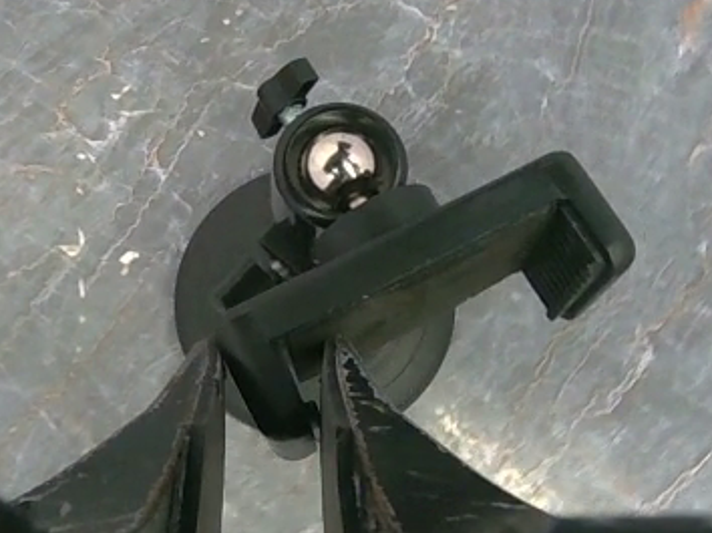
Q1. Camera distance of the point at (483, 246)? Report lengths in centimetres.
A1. 14.5 centimetres

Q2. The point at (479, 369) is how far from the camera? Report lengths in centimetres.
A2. 32.5 centimetres

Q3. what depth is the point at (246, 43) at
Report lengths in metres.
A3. 0.352 metres

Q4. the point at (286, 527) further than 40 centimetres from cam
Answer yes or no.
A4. no

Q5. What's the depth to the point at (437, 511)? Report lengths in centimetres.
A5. 7.5 centimetres

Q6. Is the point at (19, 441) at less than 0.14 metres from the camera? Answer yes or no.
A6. no

